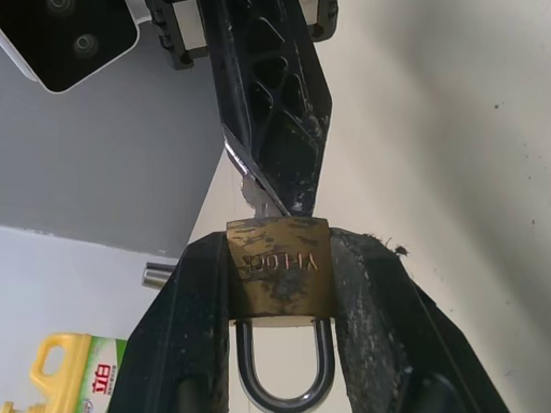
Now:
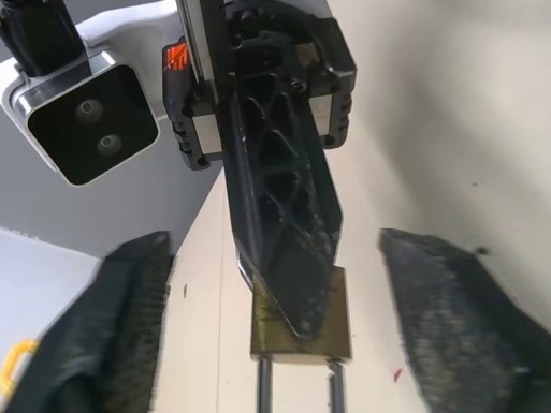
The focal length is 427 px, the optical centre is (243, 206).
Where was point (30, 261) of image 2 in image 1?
[48, 257]
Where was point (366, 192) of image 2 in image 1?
[378, 136]
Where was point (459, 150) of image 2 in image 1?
[475, 73]
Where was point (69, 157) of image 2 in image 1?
moved
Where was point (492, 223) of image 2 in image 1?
[521, 142]
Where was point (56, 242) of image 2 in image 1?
[71, 237]
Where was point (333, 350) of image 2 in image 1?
moved
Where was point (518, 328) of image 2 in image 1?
on the gripper
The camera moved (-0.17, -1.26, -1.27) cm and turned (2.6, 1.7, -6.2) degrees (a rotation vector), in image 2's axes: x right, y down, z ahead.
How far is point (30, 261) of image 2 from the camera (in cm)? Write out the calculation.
Match in image 1: (48, 257)
Lens distortion: small
Corrected for the turn = (48, 257) rotated by (-2.6, -1.7, 6.2) degrees = (26, 255)
Parallax in y = 255 − 261 = -6 px, too small to triangulate
Estimated depth ≈ 80.8 cm
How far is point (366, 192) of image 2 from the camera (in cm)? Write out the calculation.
Match in image 1: (378, 136)
Lens distortion: small
Corrected for the turn = (378, 136) rotated by (-2.6, -1.7, 6.2) degrees = (369, 170)
Parallax in y = 170 − 192 = -22 px
Pixels from centre = 170 − 206 = -36 px
Depth = (focal length × move down − pixels from centre × move ahead) ÷ parallax = (427 × (-1.26) − (-36) × (-1.27)) ÷ (-22) = (-538.02 − 45.72) ÷ (-22) = -583.74 ÷ (-22) = 26.5 cm
